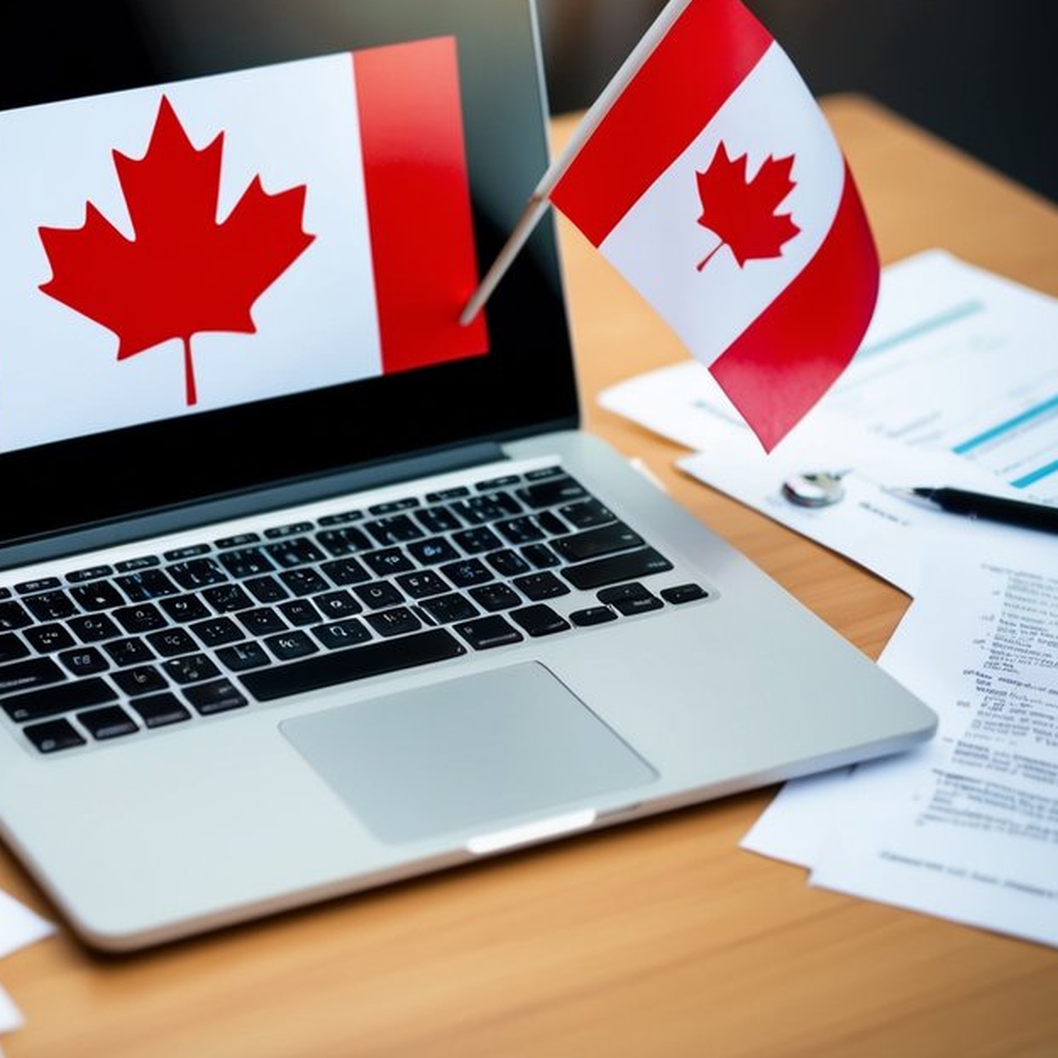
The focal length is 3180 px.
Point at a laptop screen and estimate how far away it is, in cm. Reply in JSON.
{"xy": [148, 220], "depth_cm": 116.3}
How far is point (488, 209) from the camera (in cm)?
121.3
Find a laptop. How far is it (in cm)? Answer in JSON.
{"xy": [239, 420], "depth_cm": 118.2}
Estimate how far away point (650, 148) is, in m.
1.183
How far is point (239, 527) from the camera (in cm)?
116.3
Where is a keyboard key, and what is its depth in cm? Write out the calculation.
Pixel: (349, 664)
Edges: (244, 688), (517, 633)
Apparent span = √((517 - 244)² + (688 - 633)²) = 278 px
Actual span ≈ 9.4 cm
Depth = focal length · actual span / apparent span = 3180 · 9.4 / 278 = 107.5 cm
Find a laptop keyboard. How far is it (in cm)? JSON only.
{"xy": [302, 608], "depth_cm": 111.5}
